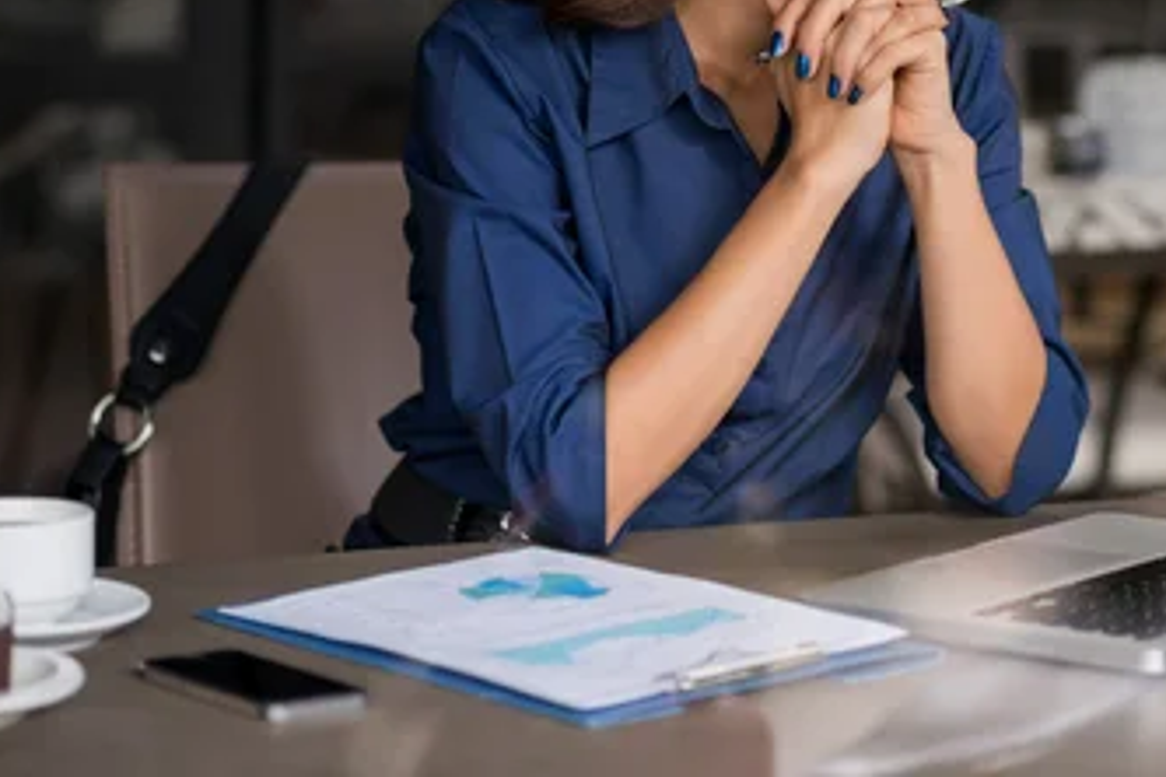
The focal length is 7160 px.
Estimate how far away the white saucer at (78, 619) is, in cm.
345.4
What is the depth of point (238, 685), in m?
3.356
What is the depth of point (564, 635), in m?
3.448
